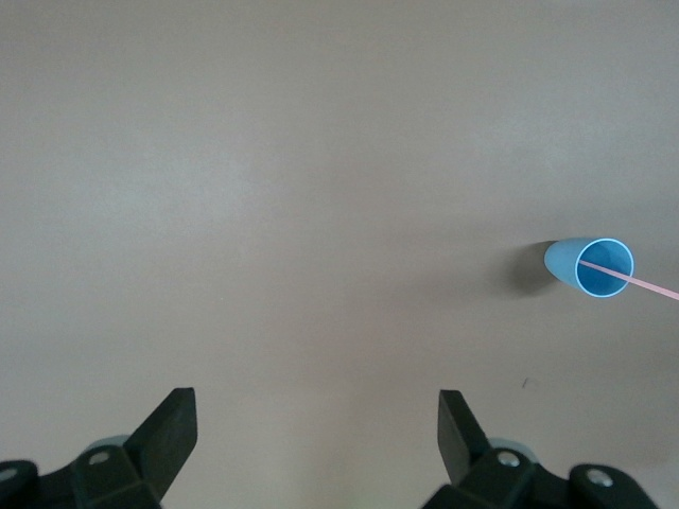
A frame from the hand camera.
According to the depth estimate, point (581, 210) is 62 cm from the camera.
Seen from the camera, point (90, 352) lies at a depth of 63 cm.
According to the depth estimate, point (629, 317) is 65 cm from the camera.
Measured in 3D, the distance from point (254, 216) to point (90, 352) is 33 cm.
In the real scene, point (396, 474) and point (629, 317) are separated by 45 cm, point to point.
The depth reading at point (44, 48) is 57 cm.
